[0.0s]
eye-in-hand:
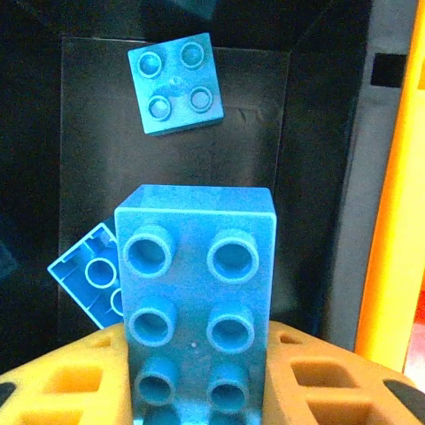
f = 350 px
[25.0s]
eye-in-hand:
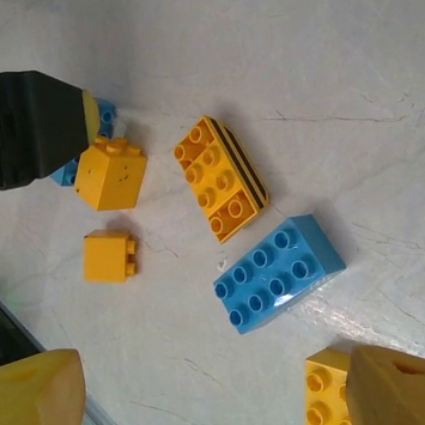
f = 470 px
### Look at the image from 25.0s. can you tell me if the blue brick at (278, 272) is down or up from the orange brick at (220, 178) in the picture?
Down.

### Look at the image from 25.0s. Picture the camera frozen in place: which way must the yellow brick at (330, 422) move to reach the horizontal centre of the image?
Left.

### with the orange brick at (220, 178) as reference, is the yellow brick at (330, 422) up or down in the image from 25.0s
Down.

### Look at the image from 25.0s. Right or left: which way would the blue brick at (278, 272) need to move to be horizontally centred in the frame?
Left.

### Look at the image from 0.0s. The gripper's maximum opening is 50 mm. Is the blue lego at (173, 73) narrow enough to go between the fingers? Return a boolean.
True

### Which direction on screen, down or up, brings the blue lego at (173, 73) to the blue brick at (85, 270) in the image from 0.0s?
Down.

